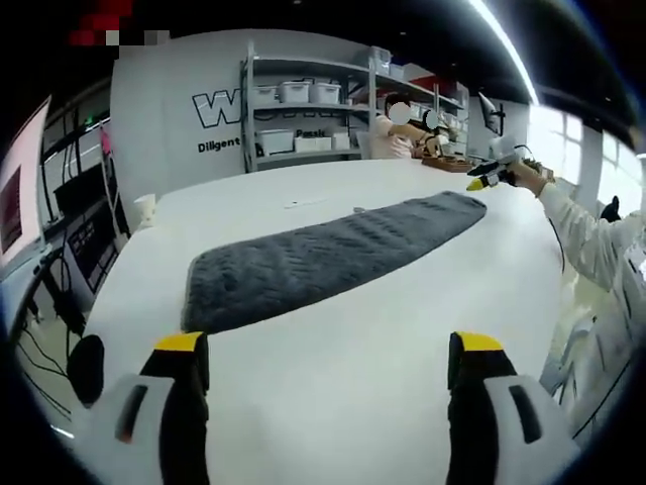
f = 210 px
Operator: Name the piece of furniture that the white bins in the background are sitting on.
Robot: A grey shelving unit
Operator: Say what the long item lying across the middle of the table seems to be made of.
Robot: It seems to be made of a soft, plush fabric.
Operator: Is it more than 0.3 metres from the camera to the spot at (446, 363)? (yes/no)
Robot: No.
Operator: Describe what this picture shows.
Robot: A wide-angle view from between two yellow-tipped grippers shows a folded dark grey cloth on a white table, with people, another gripper-like device and shelves of bins in the room beyond.
